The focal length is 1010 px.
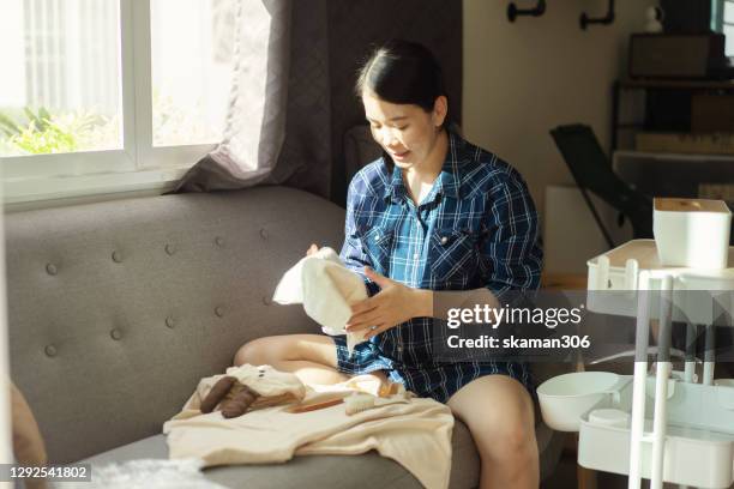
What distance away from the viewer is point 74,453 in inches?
74.7

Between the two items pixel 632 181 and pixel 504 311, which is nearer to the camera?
pixel 504 311

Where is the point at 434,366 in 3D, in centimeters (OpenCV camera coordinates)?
(14, 26, 215)

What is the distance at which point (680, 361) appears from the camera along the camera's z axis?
2.28 meters

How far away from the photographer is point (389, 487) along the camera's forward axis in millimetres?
1825

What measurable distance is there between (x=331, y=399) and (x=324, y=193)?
842 millimetres

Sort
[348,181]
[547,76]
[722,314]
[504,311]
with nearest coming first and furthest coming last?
[722,314], [504,311], [348,181], [547,76]

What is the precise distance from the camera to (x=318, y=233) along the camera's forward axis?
259cm

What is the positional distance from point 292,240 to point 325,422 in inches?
27.7

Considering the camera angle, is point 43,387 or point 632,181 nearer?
point 43,387

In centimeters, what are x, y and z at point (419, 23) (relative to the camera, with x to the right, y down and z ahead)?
(16, -66, 304)

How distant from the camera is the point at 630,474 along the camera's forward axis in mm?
1688

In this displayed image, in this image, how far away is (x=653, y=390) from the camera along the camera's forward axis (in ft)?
6.09

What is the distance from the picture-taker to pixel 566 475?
279cm

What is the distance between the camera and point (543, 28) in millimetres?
4219

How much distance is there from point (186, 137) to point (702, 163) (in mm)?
2833

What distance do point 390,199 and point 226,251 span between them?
1.33ft

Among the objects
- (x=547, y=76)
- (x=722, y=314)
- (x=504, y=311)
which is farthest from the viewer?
(x=547, y=76)

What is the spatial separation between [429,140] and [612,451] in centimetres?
77

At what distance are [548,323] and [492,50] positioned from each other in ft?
5.39

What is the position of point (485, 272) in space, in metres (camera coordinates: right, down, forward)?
(0.25, 0.06, 2.18)

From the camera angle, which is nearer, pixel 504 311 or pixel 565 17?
pixel 504 311

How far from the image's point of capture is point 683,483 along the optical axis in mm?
1684
